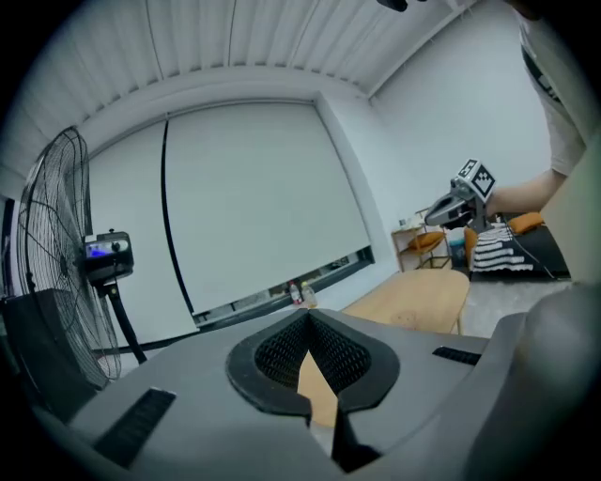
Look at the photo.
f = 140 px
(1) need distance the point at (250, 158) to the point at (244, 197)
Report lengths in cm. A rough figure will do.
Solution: 38
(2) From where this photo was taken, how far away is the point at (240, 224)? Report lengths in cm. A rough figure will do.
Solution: 102
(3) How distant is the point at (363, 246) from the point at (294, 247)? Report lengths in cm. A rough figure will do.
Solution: 74
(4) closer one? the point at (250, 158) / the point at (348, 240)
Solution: point at (250, 158)
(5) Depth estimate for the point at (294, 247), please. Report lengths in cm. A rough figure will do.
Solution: 114
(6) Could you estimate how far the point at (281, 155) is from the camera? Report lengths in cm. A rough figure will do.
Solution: 120
